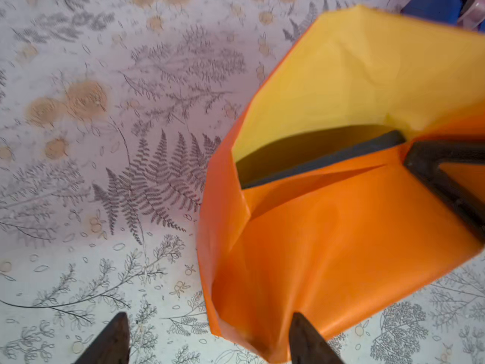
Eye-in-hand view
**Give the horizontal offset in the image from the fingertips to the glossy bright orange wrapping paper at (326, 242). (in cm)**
5.3 cm right

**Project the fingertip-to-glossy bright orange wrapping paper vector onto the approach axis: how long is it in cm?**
3.0 cm

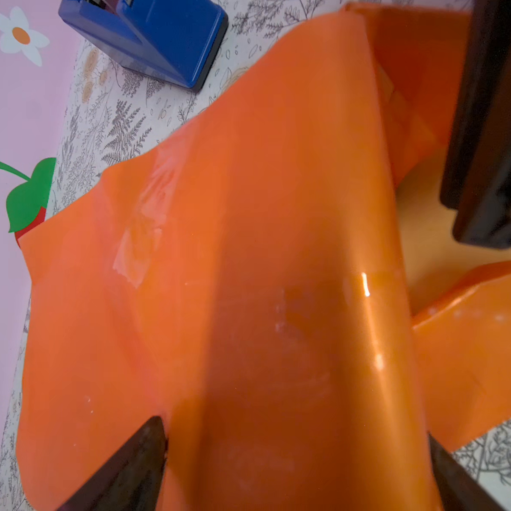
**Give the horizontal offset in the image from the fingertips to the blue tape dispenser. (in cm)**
8.7 cm left

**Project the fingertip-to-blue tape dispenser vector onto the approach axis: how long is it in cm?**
18.9 cm

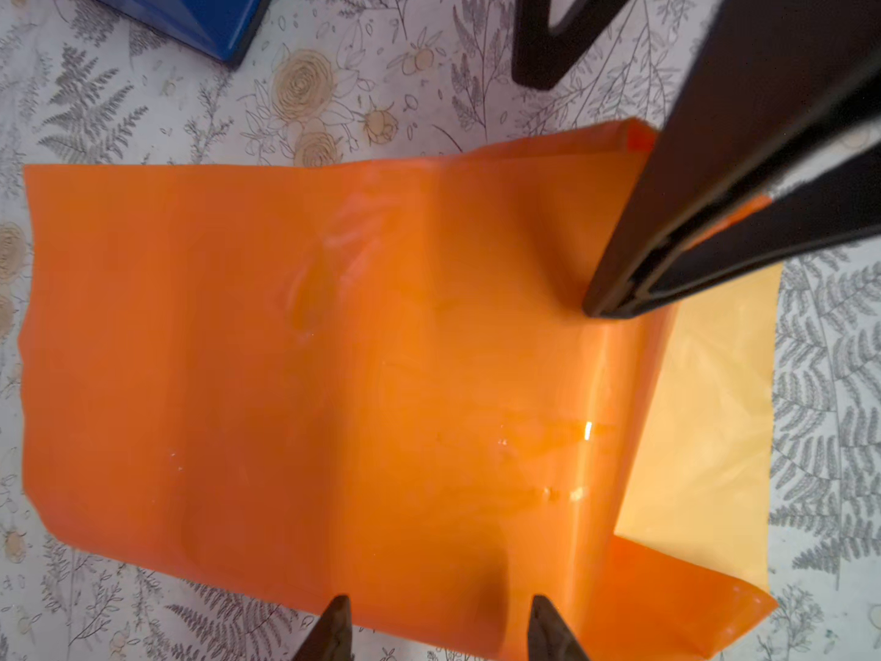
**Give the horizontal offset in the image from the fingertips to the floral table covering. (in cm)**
26.1 cm left

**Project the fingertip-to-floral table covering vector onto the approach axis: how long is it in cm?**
9.7 cm

